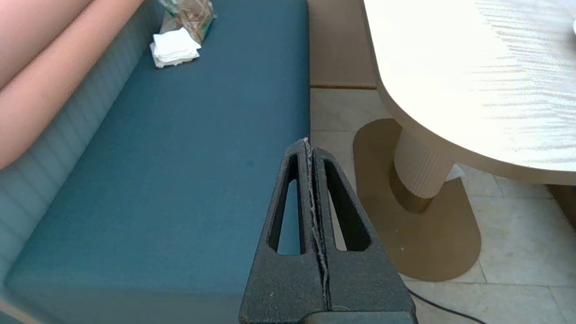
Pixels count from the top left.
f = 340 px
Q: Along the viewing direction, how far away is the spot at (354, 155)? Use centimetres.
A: approximately 139 cm
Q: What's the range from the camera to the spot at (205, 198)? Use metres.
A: approximately 0.67 m
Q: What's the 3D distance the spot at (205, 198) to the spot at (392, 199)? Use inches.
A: approximately 31 in
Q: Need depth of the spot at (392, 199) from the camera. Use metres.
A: approximately 1.24 m
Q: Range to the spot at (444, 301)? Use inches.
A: approximately 40 in
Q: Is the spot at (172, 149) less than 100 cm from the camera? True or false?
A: true
